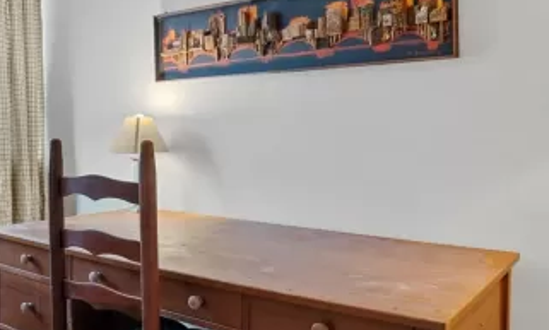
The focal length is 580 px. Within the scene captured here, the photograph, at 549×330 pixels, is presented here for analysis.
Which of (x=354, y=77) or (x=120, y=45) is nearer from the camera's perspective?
(x=354, y=77)

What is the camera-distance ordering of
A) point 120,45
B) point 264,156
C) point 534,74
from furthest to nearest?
point 120,45 → point 264,156 → point 534,74

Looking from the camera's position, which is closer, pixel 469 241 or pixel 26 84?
pixel 469 241

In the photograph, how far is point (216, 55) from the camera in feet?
8.17

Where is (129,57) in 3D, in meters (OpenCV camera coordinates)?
(-0.74, -0.55, 2.85)

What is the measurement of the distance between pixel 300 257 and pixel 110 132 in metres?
1.56

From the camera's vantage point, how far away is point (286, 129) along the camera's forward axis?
2335 mm

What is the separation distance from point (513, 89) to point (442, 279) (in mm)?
692

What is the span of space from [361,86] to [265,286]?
37.9 inches

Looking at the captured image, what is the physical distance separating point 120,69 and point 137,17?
281 millimetres

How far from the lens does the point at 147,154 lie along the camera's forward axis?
1.39 metres

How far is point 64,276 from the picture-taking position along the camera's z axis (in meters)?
1.63

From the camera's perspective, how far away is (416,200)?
2.08 meters

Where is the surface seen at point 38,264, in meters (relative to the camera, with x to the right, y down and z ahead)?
(-0.83, 0.35, 1.99)

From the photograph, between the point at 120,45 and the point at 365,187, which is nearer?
the point at 365,187

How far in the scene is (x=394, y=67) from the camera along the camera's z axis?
2.08 m

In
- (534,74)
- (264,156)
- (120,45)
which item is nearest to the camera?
(534,74)

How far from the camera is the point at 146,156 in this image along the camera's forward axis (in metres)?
1.39

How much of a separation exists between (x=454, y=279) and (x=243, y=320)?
55 centimetres

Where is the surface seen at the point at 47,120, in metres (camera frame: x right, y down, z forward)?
(-1.34, -0.26, 3.28)

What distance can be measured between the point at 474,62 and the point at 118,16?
69.0 inches

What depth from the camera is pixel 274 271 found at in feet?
5.33

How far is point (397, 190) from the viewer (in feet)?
6.92
